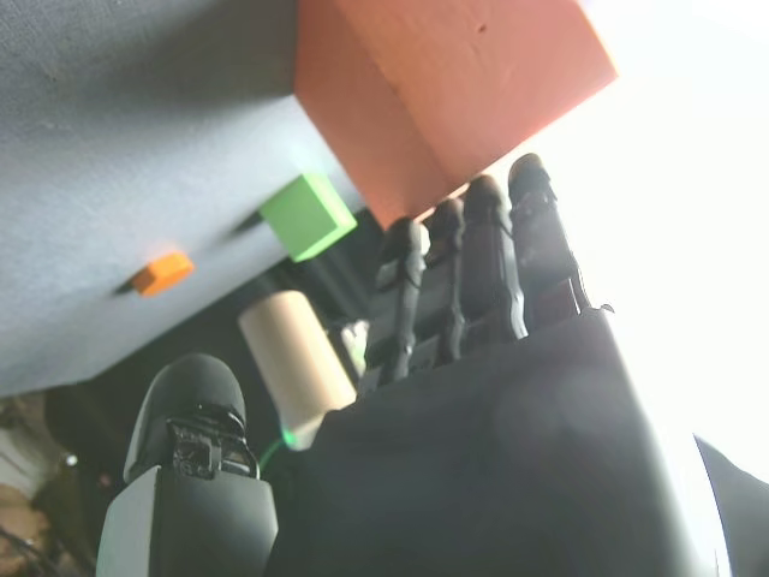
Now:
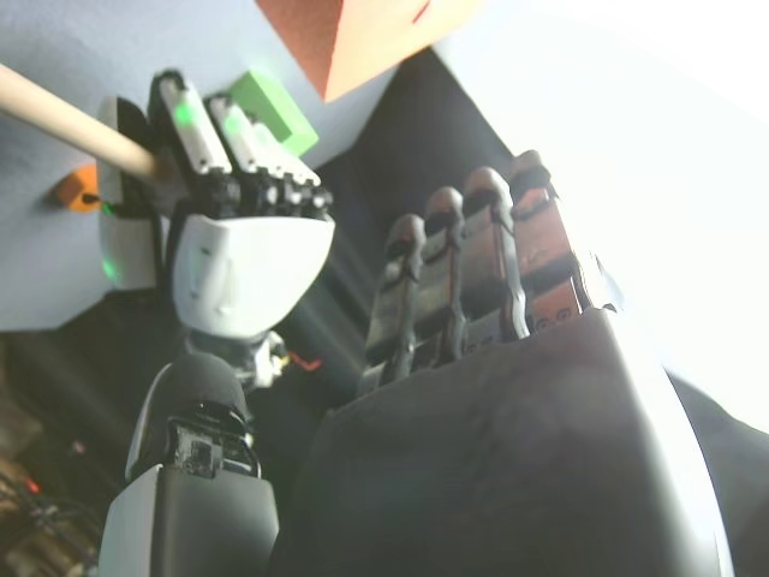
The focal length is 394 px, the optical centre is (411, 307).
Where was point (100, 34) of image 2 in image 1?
[199, 174]
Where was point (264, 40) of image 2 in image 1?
[318, 150]
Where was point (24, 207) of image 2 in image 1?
[102, 295]
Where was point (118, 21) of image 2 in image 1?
[214, 164]
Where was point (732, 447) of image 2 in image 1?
[736, 494]
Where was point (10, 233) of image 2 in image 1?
[84, 315]
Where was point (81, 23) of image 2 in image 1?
[187, 171]
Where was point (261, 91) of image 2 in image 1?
[311, 191]
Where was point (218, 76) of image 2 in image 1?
[277, 181]
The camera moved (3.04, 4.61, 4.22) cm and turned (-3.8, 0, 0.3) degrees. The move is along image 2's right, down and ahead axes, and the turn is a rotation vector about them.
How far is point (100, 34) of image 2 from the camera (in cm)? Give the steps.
Match in image 1: (199, 174)
Lens distortion: too large to triangulate
Estimated depth: about 20.8 cm
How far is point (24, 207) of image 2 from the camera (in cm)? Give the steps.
Match in image 1: (102, 295)
Lens distortion: too large to triangulate
Estimated depth: about 29.9 cm
